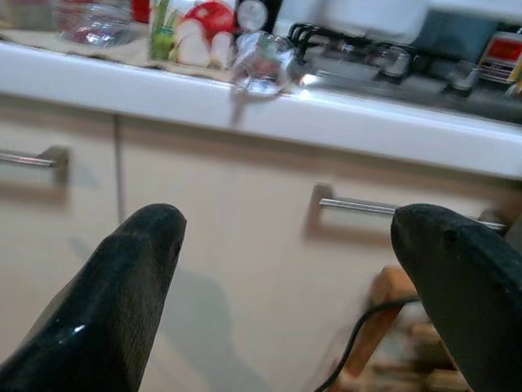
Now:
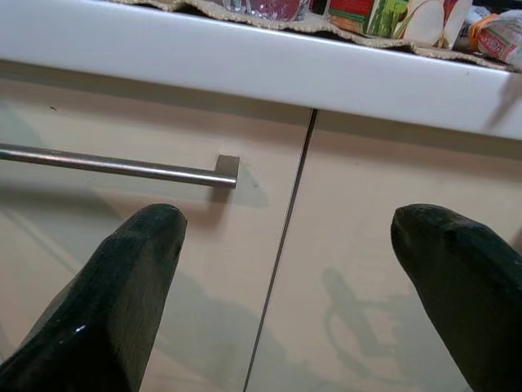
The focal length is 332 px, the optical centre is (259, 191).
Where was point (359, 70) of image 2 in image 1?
[129, 83]
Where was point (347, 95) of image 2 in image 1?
[125, 100]
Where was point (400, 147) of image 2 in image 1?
[184, 140]
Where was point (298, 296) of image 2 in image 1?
hidden
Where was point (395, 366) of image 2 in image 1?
[247, 335]
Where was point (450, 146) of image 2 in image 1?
[220, 140]
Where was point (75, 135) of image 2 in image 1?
out of view
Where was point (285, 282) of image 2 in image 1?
hidden
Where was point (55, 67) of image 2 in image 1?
out of view
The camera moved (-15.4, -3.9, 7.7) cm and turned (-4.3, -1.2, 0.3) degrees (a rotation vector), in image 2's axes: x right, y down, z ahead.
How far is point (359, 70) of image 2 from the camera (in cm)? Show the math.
Match in image 1: (129, 83)
Lens distortion: small
Without the rotation = (129, 83) rotated by (4.3, 1.2, -0.3) degrees = (133, 56)
Parallax in x = 133 - 359 = -226 px
Pixels from centre = 133 - 259 = -126 px
Depth = (focal length · move right - pixels from centre · move ahead) / parallax = (332 · (-15.4) - (-126) · 7.7) / (-226) = (-5112.8 - (-970.2)) / (-226) = -4142.6 / (-226) = 18.3 cm
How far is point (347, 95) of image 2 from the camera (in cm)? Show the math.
Match in image 1: (125, 100)
Lens distortion: small
Without the rotation = (125, 100) rotated by (4.3, 1.2, -0.3) degrees = (129, 74)
Parallax in x = 129 - 347 = -218 px
Pixels from centre = 129 - 259 = -130 px
Depth = (focal length · move right - pixels from centre · move ahead) / parallax = (332 · (-15.4) - (-130) · 7.7) / (-218) = (-5112.8 - (-1001)) / (-218) = -4111.8 / (-218) = 18.9 cm
